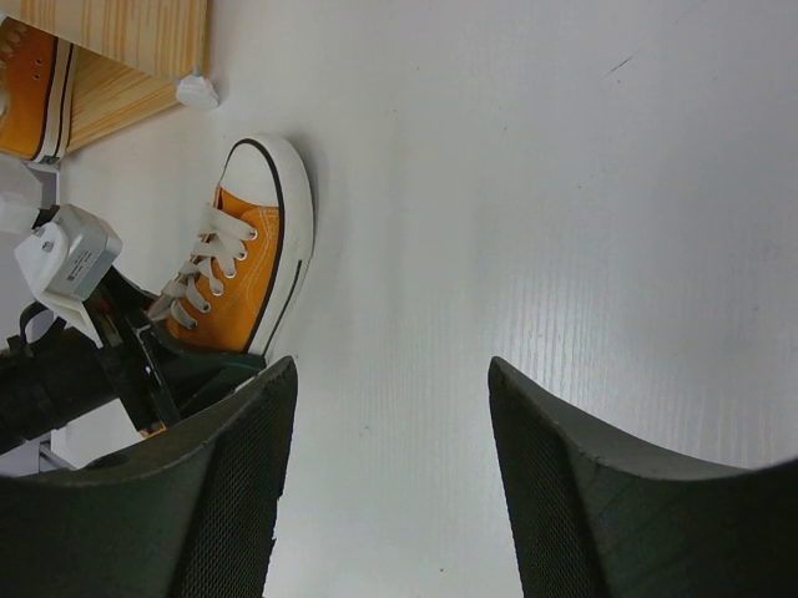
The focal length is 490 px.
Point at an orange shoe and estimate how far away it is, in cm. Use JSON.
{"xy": [231, 295], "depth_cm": 35.0}
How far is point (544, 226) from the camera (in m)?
0.254
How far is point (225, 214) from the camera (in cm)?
34.1
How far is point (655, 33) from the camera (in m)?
0.222
